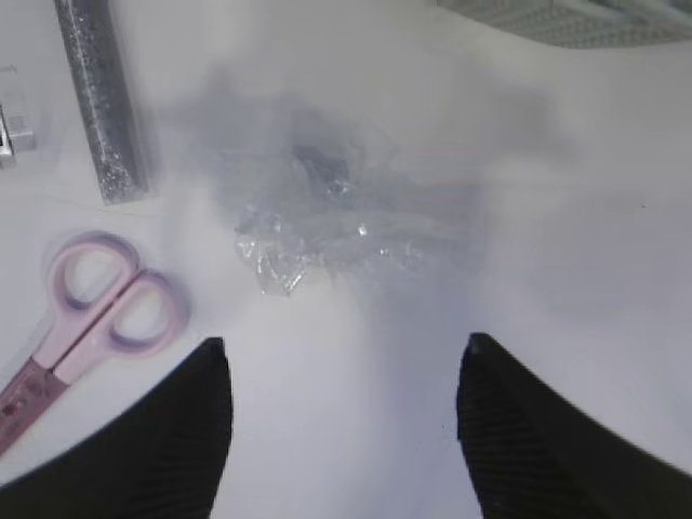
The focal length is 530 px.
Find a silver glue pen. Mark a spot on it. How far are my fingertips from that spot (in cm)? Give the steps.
Where the fingertips would meet: pixel (343, 350), depth ≈ 12.1 cm
Silver glue pen: pixel (101, 103), depth ≈ 19.1 cm
Ahead = object depth − fingertip depth = 19.1 − 12.1 = 7.0 cm
Right of the fingertips ≈ -8.7 cm
Down from the fingertips ≈ -7.4 cm
Distance = √(ahead² + right² + down²) = √(7.0² + (-8.7)² + (-7.4)²) = 13.4 cm
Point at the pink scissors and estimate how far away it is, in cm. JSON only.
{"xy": [92, 320], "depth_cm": 20.7}
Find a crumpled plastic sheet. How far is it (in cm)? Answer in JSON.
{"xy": [330, 233], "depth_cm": 21.5}
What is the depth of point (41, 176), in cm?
20.3
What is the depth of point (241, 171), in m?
0.209
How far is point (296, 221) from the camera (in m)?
0.213
